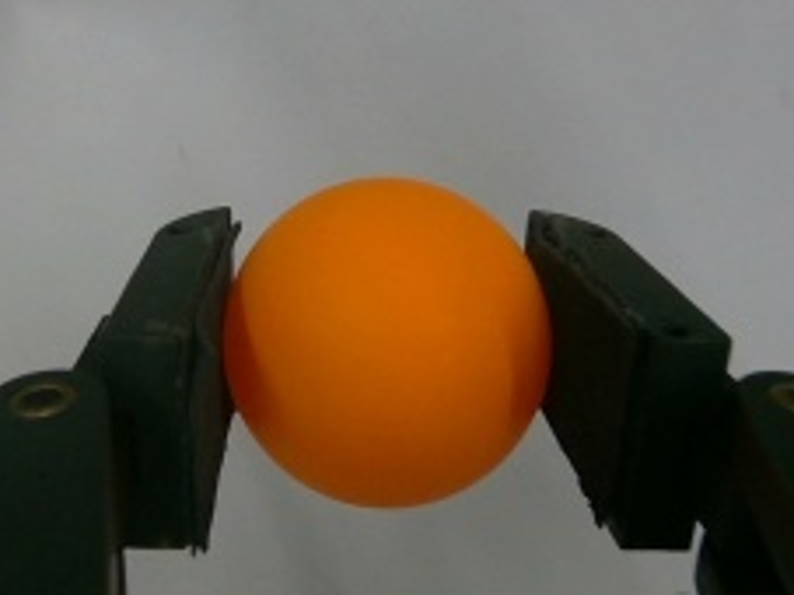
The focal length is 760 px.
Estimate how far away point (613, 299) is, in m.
0.07
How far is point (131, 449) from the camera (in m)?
0.06
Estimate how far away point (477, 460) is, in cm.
7.2
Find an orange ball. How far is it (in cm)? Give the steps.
Position in the image: (386, 320)
Opposite edges: (386, 180), (386, 505)
Size in pixels = 505 − 180 = 325 px
True size ≈ 3.2 cm
Depth = focal length × true size / size in pixels = 760 × 3.2 / 325 = 7.5 cm
